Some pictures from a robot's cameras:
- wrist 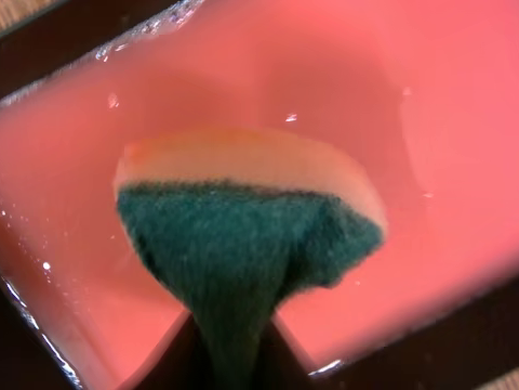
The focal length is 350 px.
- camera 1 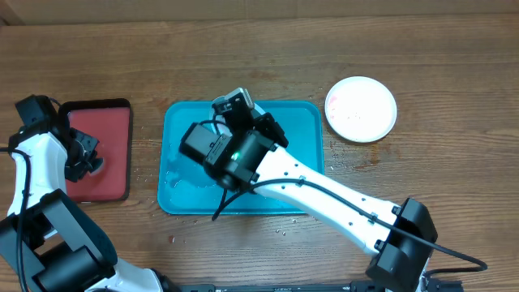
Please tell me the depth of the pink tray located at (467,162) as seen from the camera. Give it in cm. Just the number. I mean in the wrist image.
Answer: 16.2
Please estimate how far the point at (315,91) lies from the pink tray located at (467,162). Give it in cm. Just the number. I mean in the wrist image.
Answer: 7.6
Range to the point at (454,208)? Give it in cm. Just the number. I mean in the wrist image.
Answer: 16.6
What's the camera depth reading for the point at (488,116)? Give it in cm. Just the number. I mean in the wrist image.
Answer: 15.9
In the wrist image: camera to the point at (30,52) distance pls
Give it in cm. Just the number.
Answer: 10.5
